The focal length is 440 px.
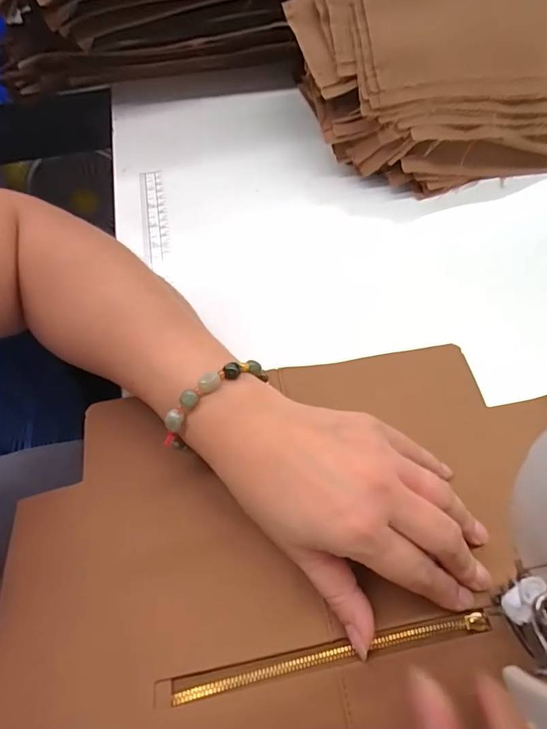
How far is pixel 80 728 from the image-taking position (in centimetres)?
20.6

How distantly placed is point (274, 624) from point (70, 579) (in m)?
0.12

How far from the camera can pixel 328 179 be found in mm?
416

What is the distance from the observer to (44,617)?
239 millimetres

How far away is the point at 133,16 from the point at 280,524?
1.583 feet

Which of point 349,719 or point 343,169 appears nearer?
point 349,719

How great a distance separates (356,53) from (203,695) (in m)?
0.47

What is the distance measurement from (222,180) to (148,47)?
16.8 cm

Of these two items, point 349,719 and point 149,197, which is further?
point 149,197

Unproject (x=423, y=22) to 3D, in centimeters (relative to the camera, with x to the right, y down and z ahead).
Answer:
(12.5, -28.3, 36.2)

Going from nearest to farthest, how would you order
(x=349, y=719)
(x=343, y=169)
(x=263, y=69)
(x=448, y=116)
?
(x=349, y=719) → (x=448, y=116) → (x=343, y=169) → (x=263, y=69)

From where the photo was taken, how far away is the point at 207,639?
0.23 m

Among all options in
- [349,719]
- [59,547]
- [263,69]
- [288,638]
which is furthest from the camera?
[263,69]

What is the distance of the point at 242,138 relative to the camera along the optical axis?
45.9 cm

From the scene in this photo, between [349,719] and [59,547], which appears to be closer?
[349,719]

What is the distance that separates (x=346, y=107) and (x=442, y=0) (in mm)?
111

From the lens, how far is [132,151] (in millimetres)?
453

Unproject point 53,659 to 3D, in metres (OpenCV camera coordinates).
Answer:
(-0.111, 0.150, 0.224)

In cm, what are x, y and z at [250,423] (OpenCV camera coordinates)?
(-1.2, 3.2, 23.3)

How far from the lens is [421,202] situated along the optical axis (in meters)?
0.40

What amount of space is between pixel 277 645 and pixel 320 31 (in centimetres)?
47.5

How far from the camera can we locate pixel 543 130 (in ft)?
1.27

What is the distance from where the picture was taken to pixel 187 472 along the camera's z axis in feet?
0.91
